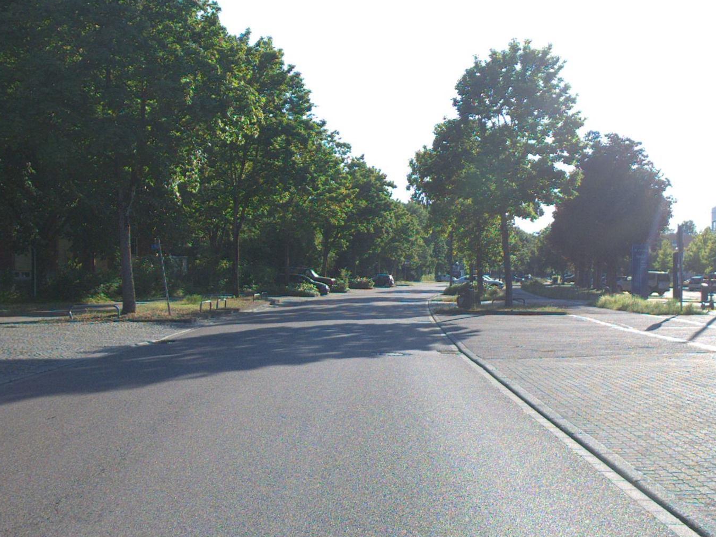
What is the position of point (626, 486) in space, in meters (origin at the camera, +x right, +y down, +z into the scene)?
(2.02, 1.57, 6.37)

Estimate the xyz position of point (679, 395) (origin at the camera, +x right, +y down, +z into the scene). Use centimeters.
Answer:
(414, 155, 1085)

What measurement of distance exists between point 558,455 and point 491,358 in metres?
9.04

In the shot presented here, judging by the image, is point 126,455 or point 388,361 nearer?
point 126,455

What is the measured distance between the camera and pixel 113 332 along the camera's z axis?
2311 centimetres

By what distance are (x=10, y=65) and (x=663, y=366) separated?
19.8m

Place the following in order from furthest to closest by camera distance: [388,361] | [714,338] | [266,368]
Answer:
[714,338] > [388,361] > [266,368]

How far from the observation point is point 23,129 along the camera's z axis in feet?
79.7

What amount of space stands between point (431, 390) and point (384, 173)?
63.8m

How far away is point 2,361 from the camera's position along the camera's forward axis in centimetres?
1520

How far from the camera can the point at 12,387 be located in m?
12.4

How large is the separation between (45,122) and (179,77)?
4.77 meters

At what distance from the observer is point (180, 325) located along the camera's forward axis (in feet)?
87.7

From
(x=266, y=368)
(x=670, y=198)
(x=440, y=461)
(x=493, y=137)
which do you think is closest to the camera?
(x=440, y=461)

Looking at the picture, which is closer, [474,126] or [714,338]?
[714,338]

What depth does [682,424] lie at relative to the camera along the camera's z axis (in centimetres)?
886

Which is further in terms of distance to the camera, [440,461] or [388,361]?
[388,361]

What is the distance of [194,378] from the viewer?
12800mm

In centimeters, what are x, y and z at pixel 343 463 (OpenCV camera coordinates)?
(-12, 152, 702)

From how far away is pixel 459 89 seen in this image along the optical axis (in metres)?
35.5

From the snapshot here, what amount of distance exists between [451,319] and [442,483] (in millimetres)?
23922

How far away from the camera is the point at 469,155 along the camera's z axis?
111 ft

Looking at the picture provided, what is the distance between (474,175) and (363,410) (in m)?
24.9
